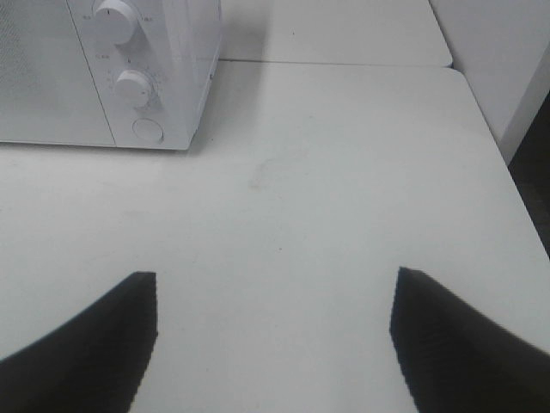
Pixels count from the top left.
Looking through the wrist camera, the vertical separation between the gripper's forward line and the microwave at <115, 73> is 2.3 cm up.
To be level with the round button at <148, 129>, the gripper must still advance 41.2 cm.
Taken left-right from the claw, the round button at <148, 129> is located 14.4 cm left.
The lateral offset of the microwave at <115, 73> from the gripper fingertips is 16.4 cm left.
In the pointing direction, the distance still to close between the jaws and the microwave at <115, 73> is 38.1 cm.
